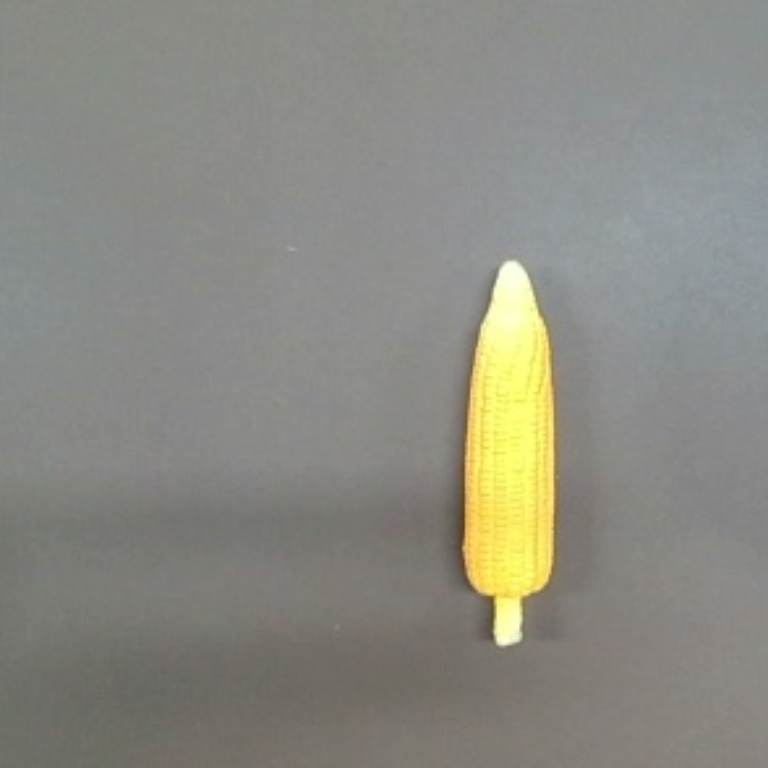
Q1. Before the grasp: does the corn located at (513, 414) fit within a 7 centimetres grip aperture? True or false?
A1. True

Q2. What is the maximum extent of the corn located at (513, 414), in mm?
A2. Roughly 206 millimetres

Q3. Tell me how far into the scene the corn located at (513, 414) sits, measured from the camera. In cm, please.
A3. Roughly 52.4 centimetres

